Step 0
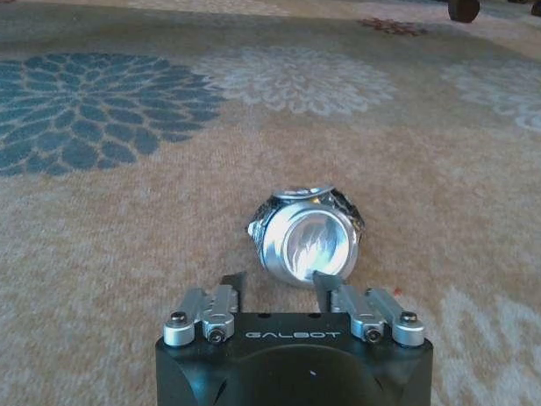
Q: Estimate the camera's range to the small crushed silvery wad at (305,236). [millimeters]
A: 238 mm
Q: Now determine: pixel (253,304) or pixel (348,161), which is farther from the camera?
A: Pixel (348,161)
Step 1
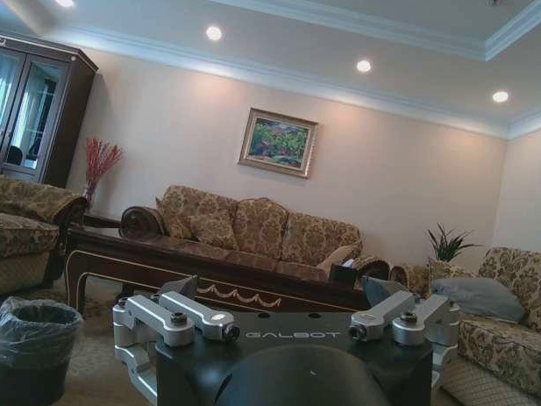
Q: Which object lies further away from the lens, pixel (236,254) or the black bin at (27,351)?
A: Pixel (236,254)
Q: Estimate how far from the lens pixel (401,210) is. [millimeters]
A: 3709 mm
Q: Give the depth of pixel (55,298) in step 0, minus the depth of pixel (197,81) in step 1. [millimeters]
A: -3497 mm
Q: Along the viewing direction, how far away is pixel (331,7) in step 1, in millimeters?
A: 2769 mm
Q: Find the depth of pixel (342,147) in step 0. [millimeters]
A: 413 mm
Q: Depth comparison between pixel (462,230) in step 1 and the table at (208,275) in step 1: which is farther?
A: Pixel (462,230) in step 1
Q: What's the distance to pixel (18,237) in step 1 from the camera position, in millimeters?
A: 1706 mm
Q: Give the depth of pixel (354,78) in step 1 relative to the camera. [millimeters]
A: 3597 mm
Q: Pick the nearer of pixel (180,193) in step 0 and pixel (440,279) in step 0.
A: Pixel (440,279) in step 0
